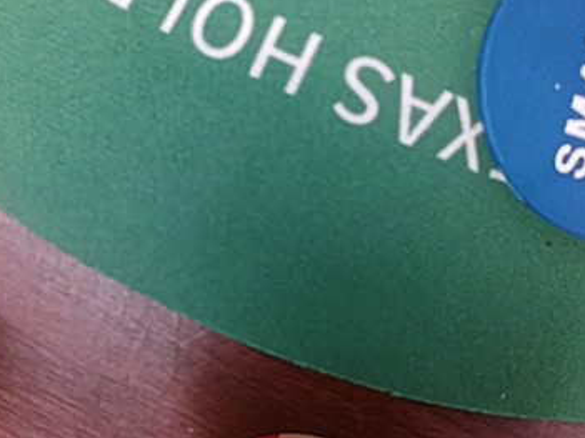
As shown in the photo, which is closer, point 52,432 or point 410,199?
point 410,199

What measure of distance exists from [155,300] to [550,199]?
7.1cm

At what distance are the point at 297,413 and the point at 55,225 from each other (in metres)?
0.06

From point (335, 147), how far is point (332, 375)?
41 mm

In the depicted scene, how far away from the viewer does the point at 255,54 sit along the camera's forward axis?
0.09 metres

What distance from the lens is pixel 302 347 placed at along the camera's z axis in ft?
0.32

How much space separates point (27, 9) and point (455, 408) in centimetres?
10.7

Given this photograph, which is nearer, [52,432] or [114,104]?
[114,104]

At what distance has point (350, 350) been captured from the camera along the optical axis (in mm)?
97

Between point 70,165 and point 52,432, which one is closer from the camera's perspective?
point 70,165

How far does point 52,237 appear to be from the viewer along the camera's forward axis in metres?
0.10

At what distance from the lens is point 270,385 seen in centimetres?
10.4

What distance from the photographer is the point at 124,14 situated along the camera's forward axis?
8.5cm

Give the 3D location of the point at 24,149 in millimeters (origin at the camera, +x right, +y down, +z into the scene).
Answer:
(-47, -13, 92)

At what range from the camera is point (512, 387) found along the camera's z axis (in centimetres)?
9.7

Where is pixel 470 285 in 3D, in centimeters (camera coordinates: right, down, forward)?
(3.0, 1.1, 9.2)

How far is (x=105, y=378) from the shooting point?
10.7 centimetres

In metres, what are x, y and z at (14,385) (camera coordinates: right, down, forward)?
(-0.061, 0.036, 0.110)

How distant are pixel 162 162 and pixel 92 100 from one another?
0.02 metres

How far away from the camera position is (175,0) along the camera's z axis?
8.4cm

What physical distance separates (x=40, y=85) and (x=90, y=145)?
0.01 m
